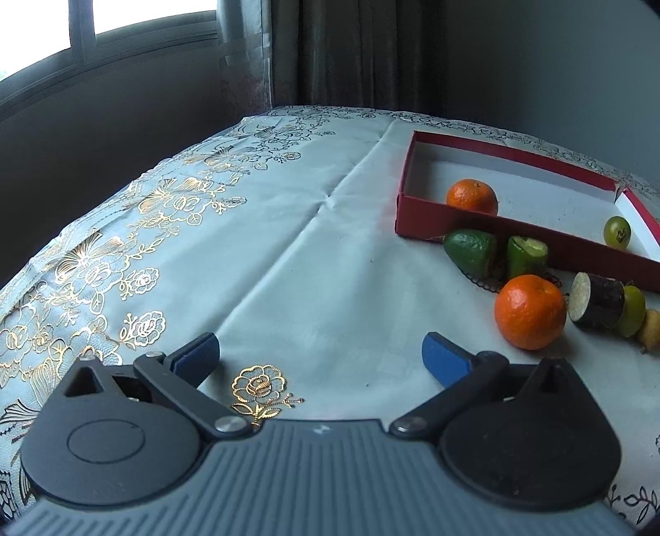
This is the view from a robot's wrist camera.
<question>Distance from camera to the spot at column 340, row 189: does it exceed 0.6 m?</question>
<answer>no</answer>
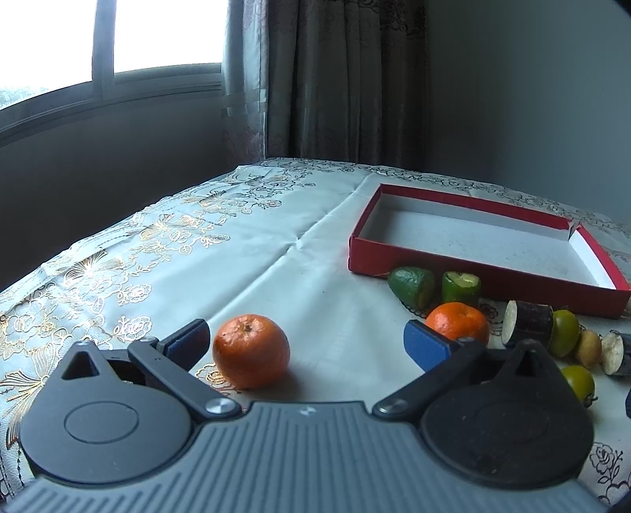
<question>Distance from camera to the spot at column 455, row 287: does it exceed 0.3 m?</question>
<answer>no</answer>
